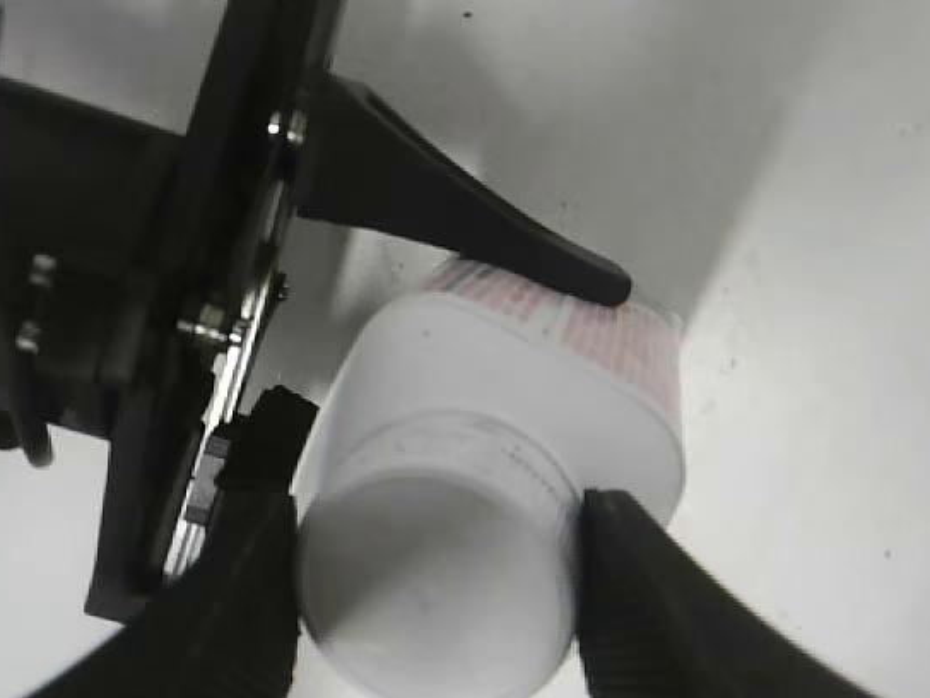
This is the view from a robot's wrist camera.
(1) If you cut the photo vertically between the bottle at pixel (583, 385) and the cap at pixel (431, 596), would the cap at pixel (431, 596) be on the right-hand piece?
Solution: no
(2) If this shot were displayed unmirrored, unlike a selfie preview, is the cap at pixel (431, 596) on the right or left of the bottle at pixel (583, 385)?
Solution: left
